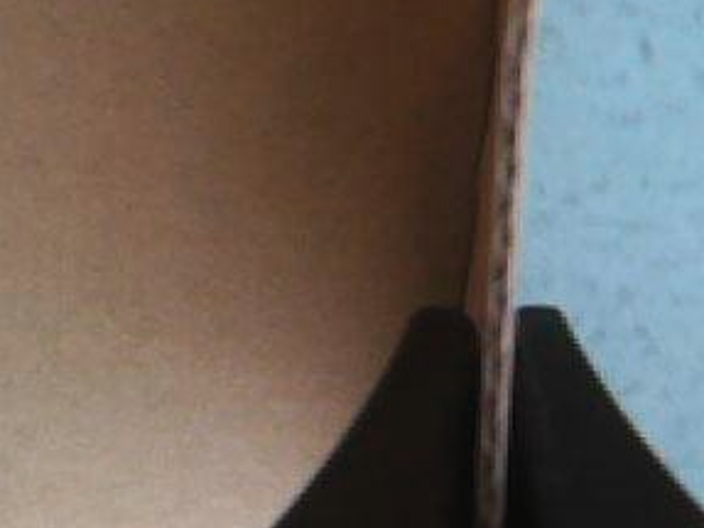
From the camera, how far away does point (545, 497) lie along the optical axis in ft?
0.292

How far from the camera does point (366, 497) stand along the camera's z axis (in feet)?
0.289

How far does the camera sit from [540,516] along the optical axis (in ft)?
0.289

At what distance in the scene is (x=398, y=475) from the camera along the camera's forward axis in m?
0.090

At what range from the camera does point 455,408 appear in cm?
10.1

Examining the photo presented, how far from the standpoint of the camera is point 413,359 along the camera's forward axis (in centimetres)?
10.7

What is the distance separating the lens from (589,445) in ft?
0.307

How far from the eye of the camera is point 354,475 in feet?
0.301
